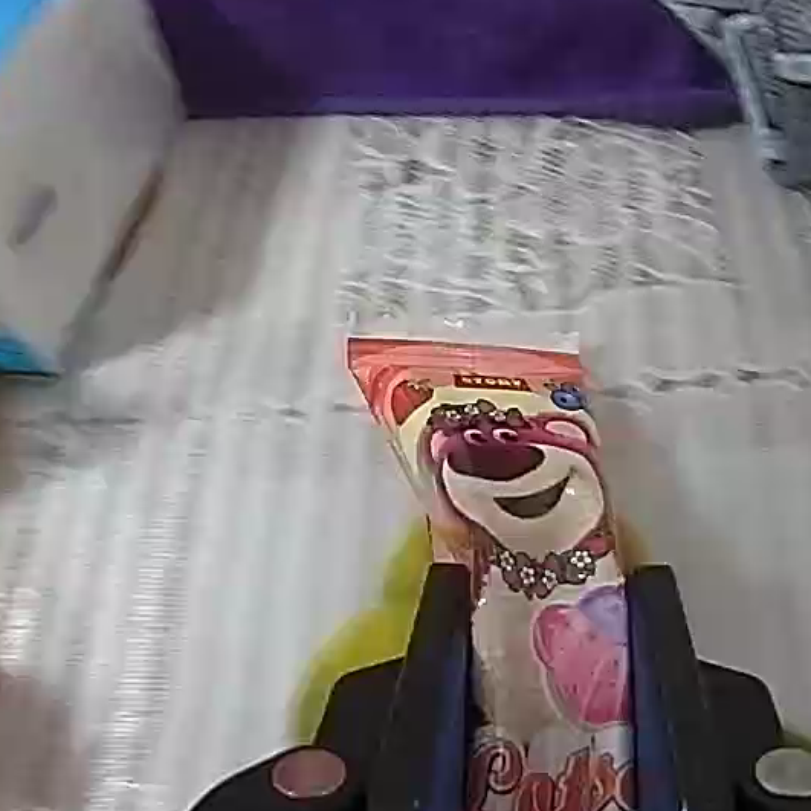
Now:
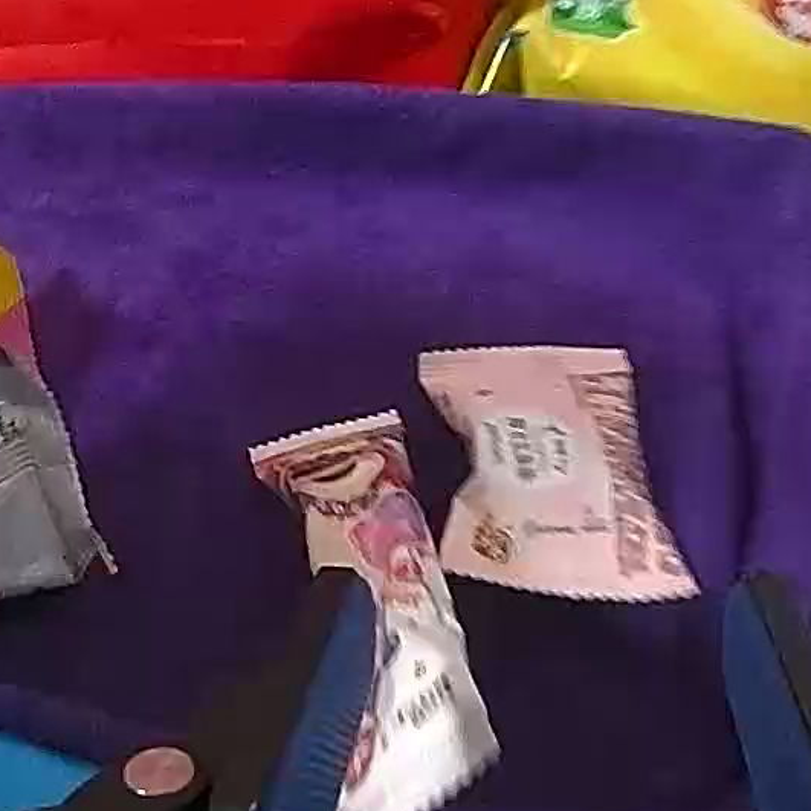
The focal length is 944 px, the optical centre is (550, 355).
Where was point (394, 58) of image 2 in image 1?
out of view
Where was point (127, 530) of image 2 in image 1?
hidden
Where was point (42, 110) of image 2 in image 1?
out of view
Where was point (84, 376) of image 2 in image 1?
out of view
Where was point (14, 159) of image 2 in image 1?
out of view
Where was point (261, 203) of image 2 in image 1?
out of view
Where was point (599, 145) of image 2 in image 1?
out of view
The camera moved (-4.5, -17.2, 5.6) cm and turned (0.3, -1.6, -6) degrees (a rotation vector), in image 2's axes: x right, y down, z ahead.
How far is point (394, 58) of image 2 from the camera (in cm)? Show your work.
In image 1: out of view, so can't triangulate
Estimated depth ≈ 28.2 cm
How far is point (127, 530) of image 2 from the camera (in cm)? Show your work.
In image 1: hidden, so can't triangulate
Estimated depth ≈ 21.6 cm
